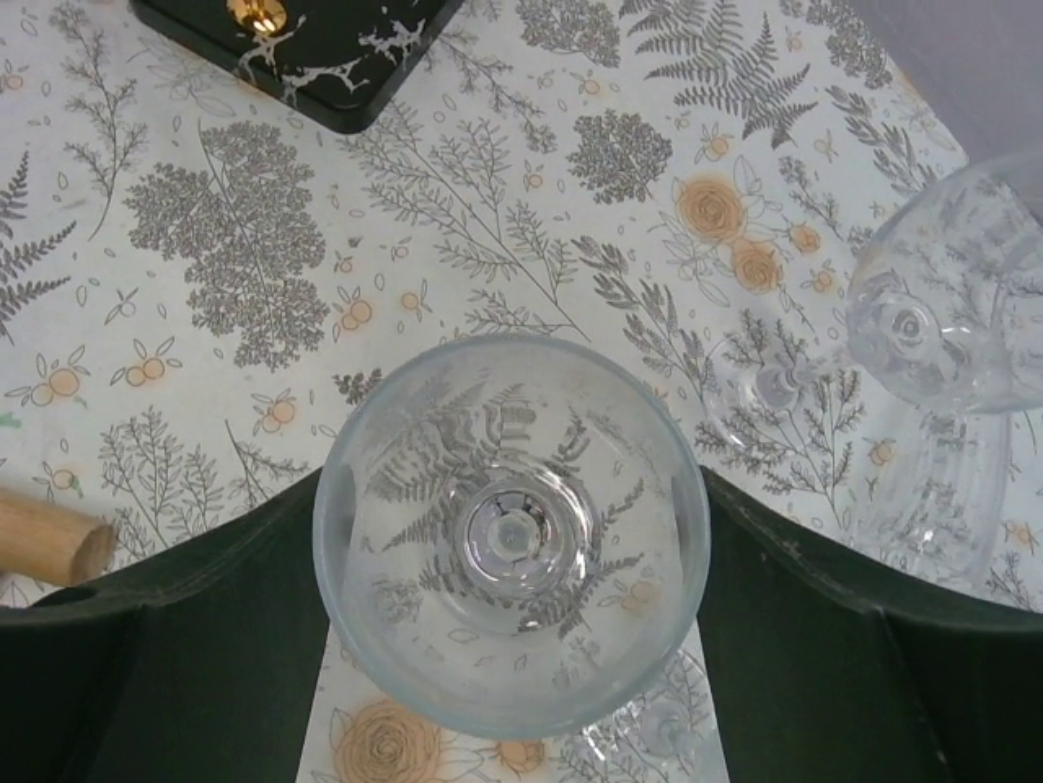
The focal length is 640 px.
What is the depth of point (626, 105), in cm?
36.5
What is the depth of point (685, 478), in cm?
11.6
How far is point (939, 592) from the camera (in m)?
0.08
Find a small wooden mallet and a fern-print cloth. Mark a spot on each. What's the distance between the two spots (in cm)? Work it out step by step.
Small wooden mallet: at (56, 545), depth ≈ 24.0 cm
Fern-print cloth: at (642, 180), depth ≈ 35.5 cm
Difference across the image ≈ 30.1 cm
Depth difference = 35.5 - 24.0 = 11.5 cm
Straight-line distance = √(difference across the image² + depth difference²) = √(30.1² + 11.5²) = 32.2 cm
